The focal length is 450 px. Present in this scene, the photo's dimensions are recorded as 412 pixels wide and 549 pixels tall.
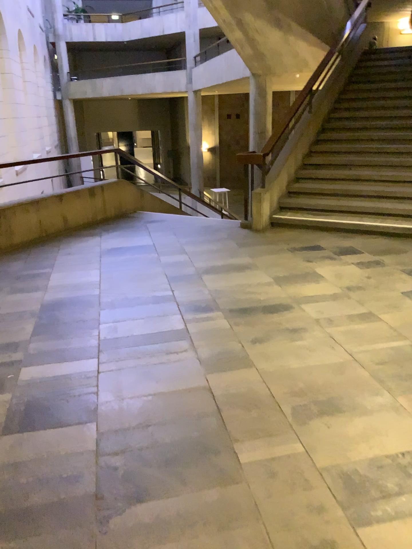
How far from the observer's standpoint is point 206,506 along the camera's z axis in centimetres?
174

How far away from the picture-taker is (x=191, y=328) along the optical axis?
3.18m

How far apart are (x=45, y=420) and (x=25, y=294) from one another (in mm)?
1837

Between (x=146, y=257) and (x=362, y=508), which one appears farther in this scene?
(x=146, y=257)

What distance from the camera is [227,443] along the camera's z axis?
206 cm

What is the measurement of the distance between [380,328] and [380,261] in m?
1.44

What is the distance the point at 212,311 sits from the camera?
343 cm

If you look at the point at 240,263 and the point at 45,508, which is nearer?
the point at 45,508

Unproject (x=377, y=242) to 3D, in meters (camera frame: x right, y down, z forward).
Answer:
(1.88, -0.29, 4.96)

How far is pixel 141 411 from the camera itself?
90.9 inches

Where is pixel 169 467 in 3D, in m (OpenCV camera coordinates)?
(-0.15, 0.85, 1.94)

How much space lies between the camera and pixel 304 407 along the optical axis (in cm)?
230

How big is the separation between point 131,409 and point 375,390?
4.23ft

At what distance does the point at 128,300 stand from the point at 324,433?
2012 millimetres

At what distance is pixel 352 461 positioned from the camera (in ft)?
6.38

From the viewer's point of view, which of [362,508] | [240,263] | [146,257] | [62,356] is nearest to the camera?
[362,508]

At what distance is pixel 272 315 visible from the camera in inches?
131

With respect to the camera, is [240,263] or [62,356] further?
[240,263]

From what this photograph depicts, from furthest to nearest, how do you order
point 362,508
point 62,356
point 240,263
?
point 240,263 → point 62,356 → point 362,508

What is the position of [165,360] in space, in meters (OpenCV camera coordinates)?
(-0.24, 0.56, 2.79)

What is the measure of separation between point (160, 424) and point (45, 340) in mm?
1224

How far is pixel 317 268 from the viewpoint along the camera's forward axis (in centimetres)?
423

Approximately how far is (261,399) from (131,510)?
90 centimetres
